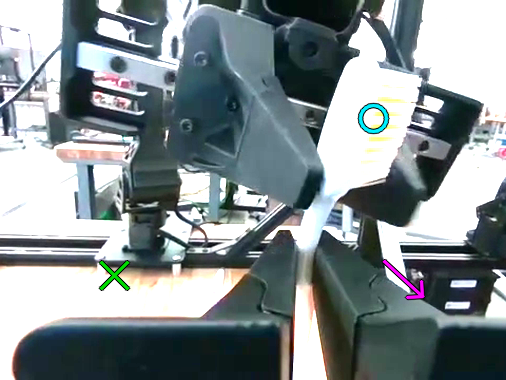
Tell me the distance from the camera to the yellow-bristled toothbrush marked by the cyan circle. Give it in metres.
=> 0.085
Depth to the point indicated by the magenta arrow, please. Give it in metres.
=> 0.573
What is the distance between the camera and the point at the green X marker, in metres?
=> 0.499
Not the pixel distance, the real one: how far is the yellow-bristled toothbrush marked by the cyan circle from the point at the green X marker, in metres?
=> 0.494
